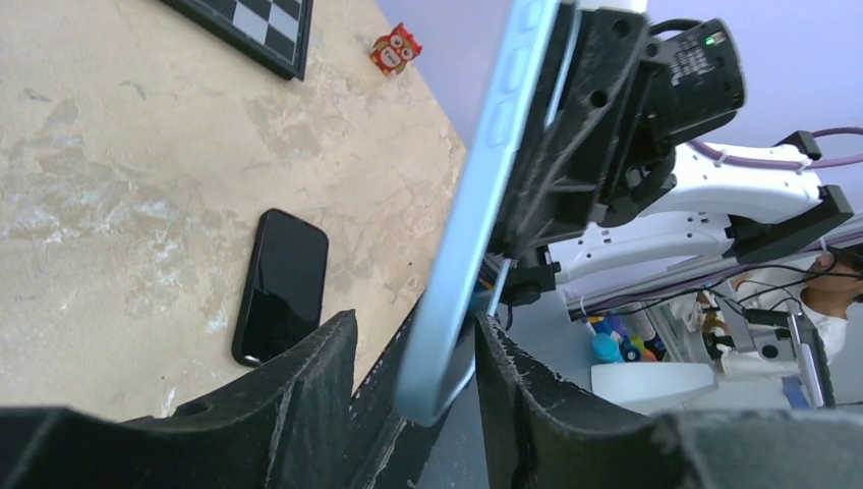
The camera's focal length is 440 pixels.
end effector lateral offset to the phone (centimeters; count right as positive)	-13
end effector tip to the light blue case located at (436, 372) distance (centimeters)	3
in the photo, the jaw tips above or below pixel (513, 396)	above
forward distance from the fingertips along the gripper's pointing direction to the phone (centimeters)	15
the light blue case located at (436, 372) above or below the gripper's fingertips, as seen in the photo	below
